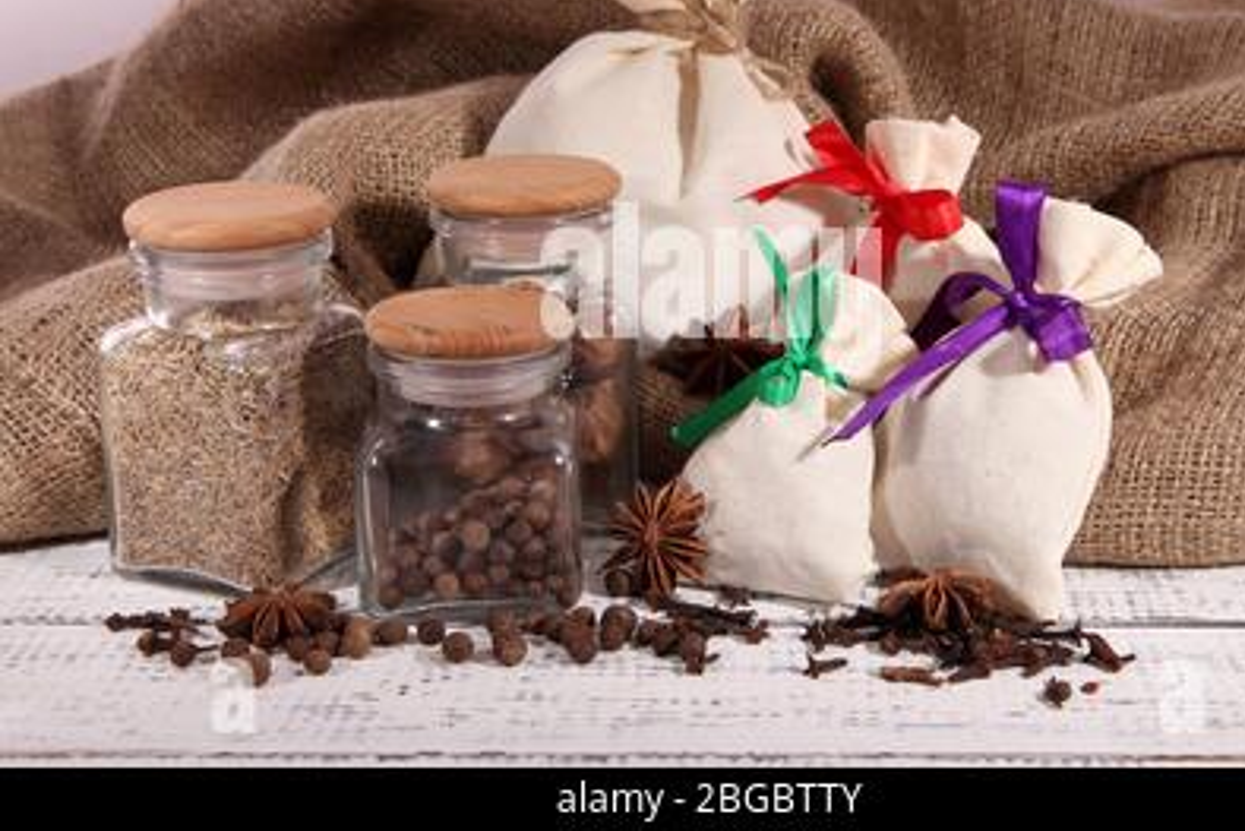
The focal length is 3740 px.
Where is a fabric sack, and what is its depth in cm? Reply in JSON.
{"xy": [1006, 399], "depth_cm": 123.5}
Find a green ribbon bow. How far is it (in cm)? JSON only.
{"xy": [788, 361], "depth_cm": 124.4}
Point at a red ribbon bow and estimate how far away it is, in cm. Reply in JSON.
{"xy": [876, 191], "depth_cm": 129.5}
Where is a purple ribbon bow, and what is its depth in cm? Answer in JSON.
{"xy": [1003, 317], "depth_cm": 124.4}
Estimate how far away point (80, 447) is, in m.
1.292
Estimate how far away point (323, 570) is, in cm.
127.0
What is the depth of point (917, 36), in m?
1.551
